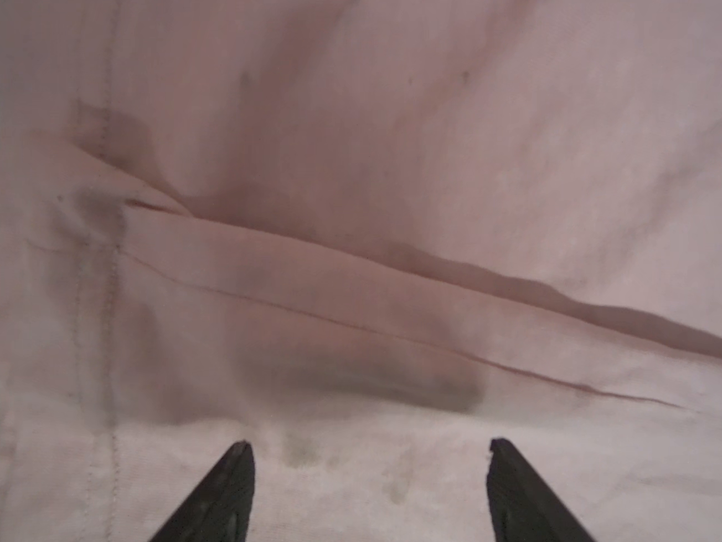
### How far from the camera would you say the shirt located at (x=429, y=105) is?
Maybe 9.9 centimeters.

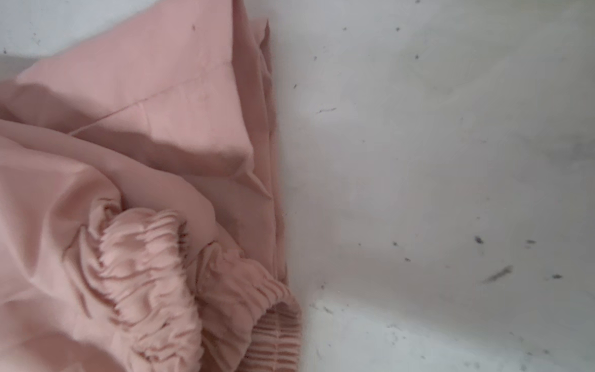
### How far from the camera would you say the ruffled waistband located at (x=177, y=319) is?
Maybe 10.8 centimeters.

